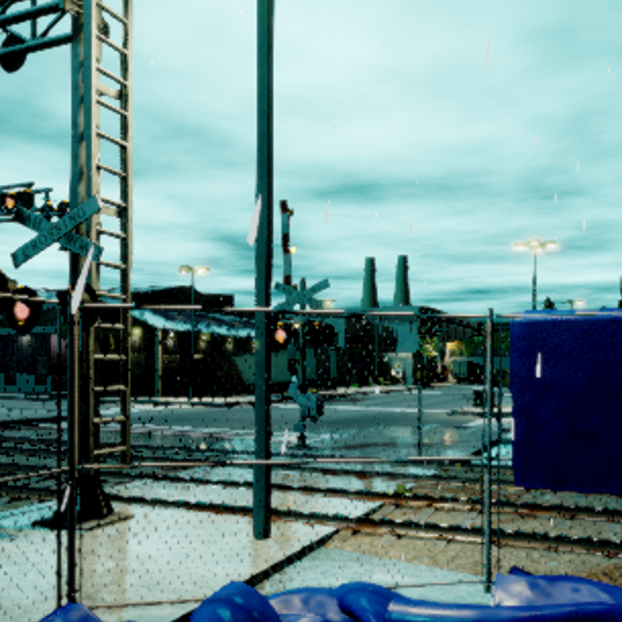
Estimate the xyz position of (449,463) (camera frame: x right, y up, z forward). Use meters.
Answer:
(3.35, -3.76, 15.31)

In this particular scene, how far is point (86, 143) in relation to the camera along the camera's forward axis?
9.94m

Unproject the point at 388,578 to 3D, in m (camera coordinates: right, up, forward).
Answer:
(0.95, -3.30, 7.65)

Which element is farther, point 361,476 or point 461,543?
point 361,476

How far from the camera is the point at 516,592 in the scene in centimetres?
622

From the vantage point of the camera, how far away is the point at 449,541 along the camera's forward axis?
8.93 metres

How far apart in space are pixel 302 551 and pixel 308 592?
2.06 meters

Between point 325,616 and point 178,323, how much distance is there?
50858mm

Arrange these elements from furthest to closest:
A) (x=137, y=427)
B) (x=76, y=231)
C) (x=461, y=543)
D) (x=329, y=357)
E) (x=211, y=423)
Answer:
(x=329, y=357), (x=211, y=423), (x=137, y=427), (x=76, y=231), (x=461, y=543)

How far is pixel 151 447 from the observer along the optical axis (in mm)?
19178

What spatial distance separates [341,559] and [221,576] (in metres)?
1.85

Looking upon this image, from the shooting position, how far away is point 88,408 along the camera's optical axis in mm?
9549

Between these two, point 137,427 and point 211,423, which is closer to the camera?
point 137,427

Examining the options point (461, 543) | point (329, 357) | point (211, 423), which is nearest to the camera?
point (461, 543)

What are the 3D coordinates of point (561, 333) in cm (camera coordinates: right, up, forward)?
(267, -28, 687)

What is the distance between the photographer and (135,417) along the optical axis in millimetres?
35029

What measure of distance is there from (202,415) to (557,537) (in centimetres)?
3022

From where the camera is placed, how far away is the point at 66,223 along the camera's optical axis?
973 centimetres

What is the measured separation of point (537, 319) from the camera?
7.03 m

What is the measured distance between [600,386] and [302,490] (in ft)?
22.9

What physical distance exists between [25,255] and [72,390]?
14.7ft

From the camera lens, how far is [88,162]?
9903mm

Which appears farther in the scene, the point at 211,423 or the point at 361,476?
the point at 211,423
